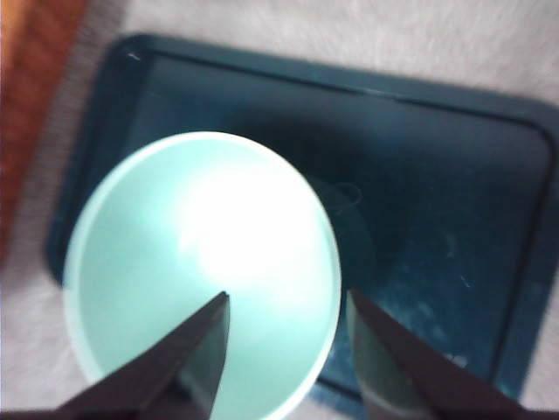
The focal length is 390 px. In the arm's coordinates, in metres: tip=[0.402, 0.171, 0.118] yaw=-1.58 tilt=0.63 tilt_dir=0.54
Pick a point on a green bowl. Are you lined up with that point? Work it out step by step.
Green bowl: at (204, 213)
Where the gripper would land if lowered straight down: (319, 297)
Offset right in the picture ≈ -0.068 m
Offset up in the picture ≈ 0.039 m
Picture right, in the arm's axes = (cos(yaw), sin(yaw)) = (cos(-1.58), sin(-1.58)) = (-0.009, -1.000)
Picture up, in the arm's axes = (-sin(yaw), cos(yaw)) = (1.000, -0.009)
Move = offset right × picture right + offset up × picture up = -0.068 × (-0.009, -1.000) + 0.039 × (1.000, -0.009) = (0.040, 0.068) m
Goal = tip + move = (0.402, 0.171) + (0.040, 0.068) = (0.442, 0.239) m
Distance to move = √(0.040² + 0.068²) = 0.079 m
Lined up (within 0.02 m)? 0.079 ≥ 0.02, so no
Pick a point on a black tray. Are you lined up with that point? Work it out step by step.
Black tray: at (433, 177)
Where the gripper would land if lowered straight down: (319, 297)
Offset right in the picture ≈ 0.044 m
Offset up in the picture ≈ 0.055 m
Picture right, in the arm's axes = (cos(yaw), sin(yaw)) = (cos(-1.58), sin(-1.58)) = (-0.009, -1.000)
Picture up, in the arm's axes = (-sin(yaw), cos(yaw)) = (1.000, -0.009)
Move = offset right × picture right + offset up × picture up = 0.044 × (-0.009, -1.000) + 0.055 × (1.000, -0.009) = (0.055, -0.044) m
Goal = tip + move = (0.402, 0.171) + (0.055, -0.044) = (0.457, 0.127) m
Distance to move = √(0.055² + (-0.044)²) = 0.070 m
Lined up (within 0.02 m)? 0.070 ≥ 0.02, so no
